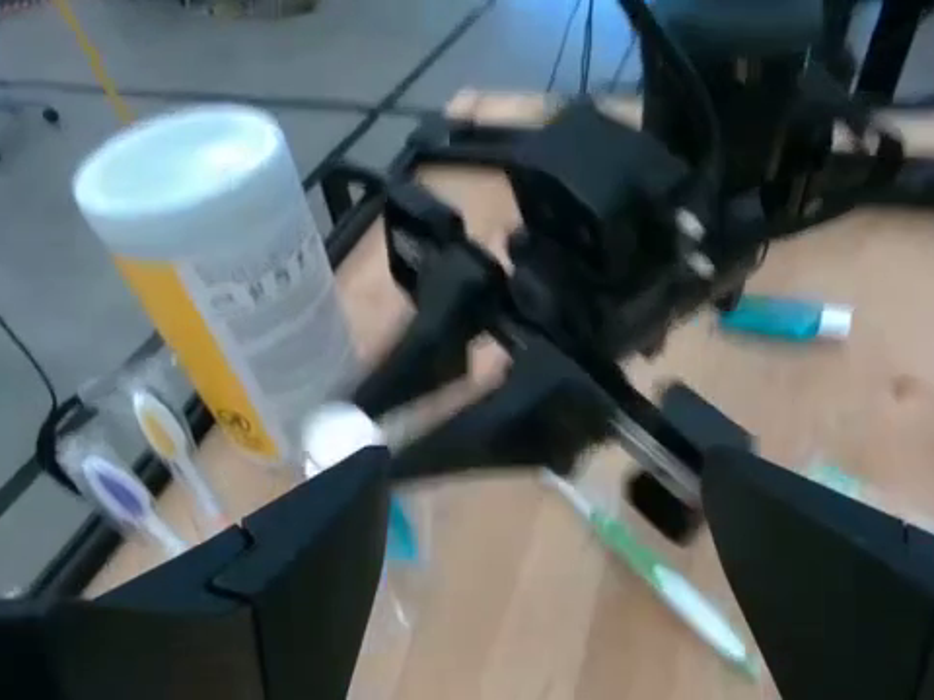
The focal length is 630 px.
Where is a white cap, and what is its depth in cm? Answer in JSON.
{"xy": [189, 183], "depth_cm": 29.4}
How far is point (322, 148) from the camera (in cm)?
255.1
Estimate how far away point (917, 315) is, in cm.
46.7
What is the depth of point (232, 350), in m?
0.344
